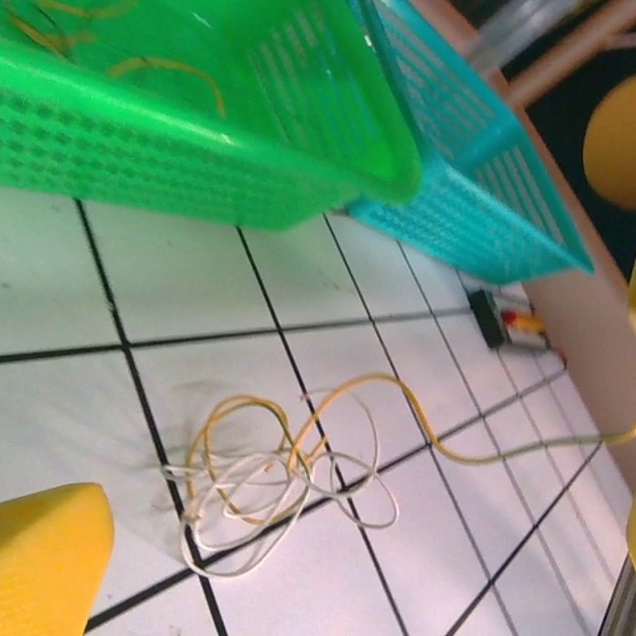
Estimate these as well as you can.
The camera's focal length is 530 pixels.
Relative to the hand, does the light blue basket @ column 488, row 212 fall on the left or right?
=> Right.
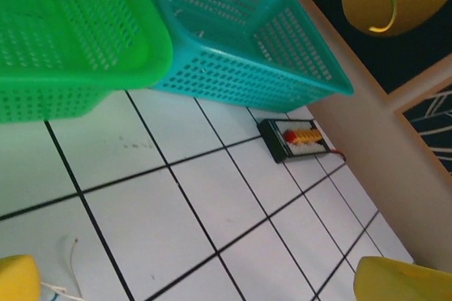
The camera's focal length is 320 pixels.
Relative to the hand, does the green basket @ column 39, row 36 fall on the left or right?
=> Left.
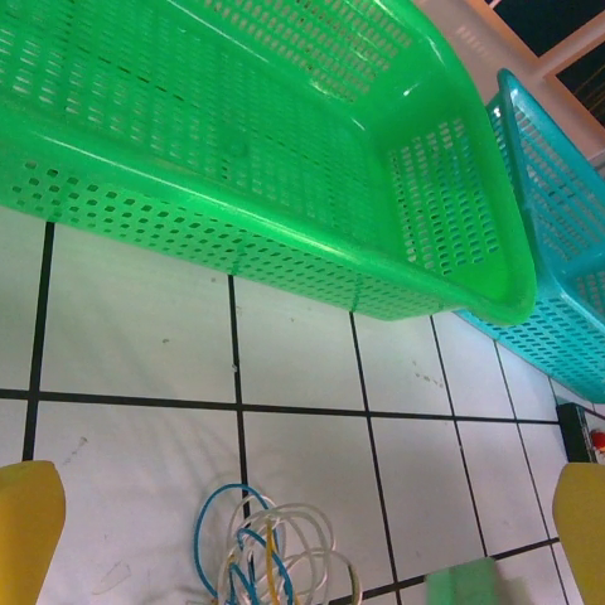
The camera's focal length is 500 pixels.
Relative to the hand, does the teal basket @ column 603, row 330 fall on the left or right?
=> Right.
